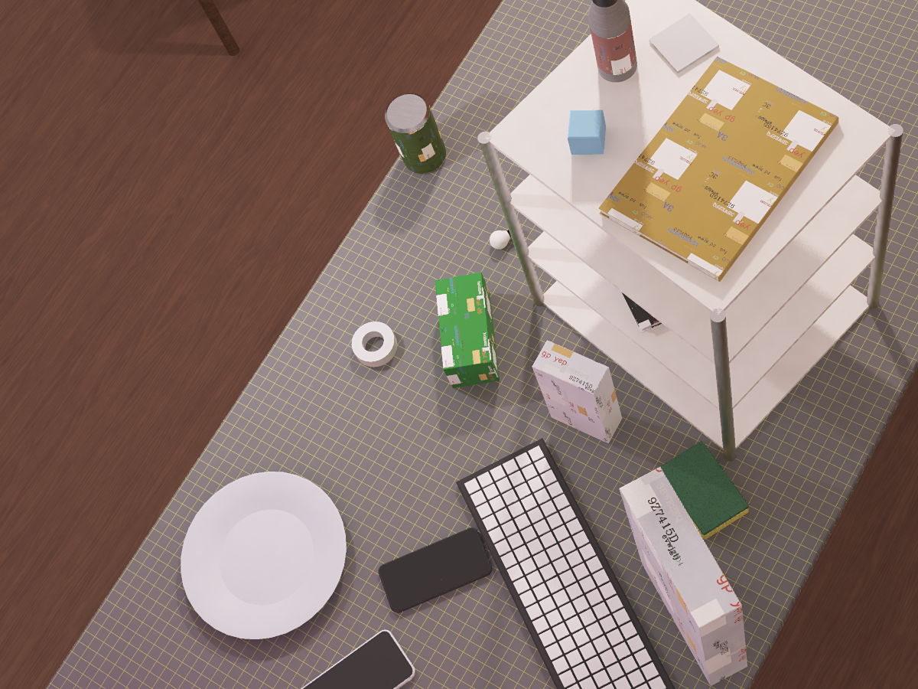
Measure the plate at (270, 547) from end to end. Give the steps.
Actual size ≈ 23.0 cm
Endpoints: (201, 617), (325, 493)
Size in the image = √((325 - 201)² + (617 - 493)²) = 175 px
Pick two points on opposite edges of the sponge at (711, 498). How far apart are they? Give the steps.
Actual size ≈ 11.1 cm
Endpoints: (682, 452), (728, 525)
Size in the image = √((728 - 682)² + (525 - 452)²) = 86 px
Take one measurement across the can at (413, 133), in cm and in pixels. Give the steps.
Actual size ≈ 6.3 cm
Endpoints: (395, 141), (436, 125)
Size in the image = √((436 - 395)² + (141 - 125)²) = 44 px
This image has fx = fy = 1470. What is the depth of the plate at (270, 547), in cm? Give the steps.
Depth = focal length · actual size / size in the image = 1470 · 23.0 / 175 = 193.2 cm
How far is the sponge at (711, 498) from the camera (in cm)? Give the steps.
Depth = focal length · actual size / size in the image = 1470 · 11.1 / 86 = 189.7 cm
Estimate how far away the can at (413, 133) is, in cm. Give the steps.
Depth = focal length · actual size / size in the image = 1470 · 6.3 / 44 = 210.5 cm
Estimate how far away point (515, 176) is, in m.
2.150
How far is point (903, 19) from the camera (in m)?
2.129
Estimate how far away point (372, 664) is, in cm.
188.4
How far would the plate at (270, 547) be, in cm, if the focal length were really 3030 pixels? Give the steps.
Depth = focal length · actual size / size in the image = 3030 · 23.0 / 175 = 398.2 cm
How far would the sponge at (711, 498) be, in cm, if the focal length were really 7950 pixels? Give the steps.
Depth = focal length · actual size / size in the image = 7950 · 11.1 / 86 = 1026.1 cm
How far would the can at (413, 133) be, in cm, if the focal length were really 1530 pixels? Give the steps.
Depth = focal length · actual size / size in the image = 1530 · 6.3 / 44 = 219.1 cm
